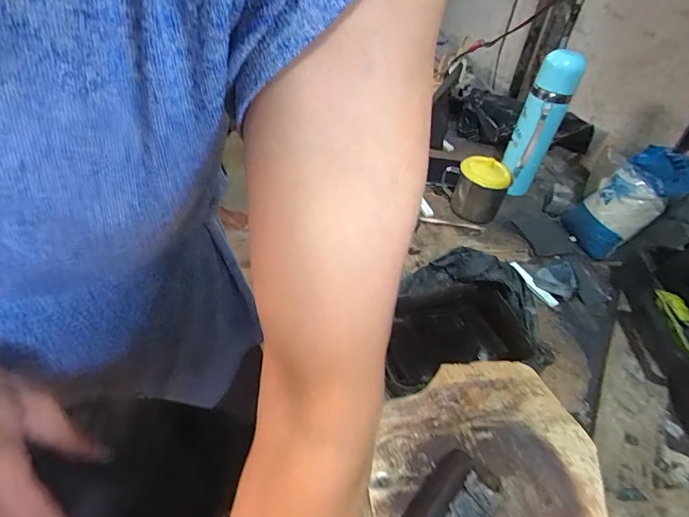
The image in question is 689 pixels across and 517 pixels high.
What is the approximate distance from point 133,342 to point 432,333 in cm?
31.8

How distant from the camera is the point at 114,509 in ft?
0.969

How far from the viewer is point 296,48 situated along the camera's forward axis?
0.155 metres

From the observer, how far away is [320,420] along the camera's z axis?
0.679 feet

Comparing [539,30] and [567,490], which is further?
[539,30]

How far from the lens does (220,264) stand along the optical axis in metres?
0.482

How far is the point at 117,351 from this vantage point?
0.408m

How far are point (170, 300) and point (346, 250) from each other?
0.976ft

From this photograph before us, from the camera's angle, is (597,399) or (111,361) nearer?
(111,361)

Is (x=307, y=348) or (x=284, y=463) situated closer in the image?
(x=307, y=348)

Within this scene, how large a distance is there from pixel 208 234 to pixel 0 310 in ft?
0.603

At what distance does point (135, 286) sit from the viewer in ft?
1.248

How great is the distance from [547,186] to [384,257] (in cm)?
62.6

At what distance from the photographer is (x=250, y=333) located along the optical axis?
0.550 metres

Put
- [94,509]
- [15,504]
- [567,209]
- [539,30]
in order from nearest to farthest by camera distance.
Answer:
1. [15,504]
2. [94,509]
3. [567,209]
4. [539,30]

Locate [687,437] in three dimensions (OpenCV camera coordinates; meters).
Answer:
(0.355, 0.185, 0.442)

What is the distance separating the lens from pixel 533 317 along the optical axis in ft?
1.565

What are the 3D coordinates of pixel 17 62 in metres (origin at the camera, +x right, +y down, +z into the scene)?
(-0.117, -0.070, 0.153)

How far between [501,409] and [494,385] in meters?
0.024

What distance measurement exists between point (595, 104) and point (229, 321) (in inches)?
29.10

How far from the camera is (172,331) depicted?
444mm

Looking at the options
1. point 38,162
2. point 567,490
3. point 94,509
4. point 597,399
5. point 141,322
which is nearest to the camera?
point 38,162

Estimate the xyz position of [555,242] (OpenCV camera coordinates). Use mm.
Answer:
(328, -26, 663)
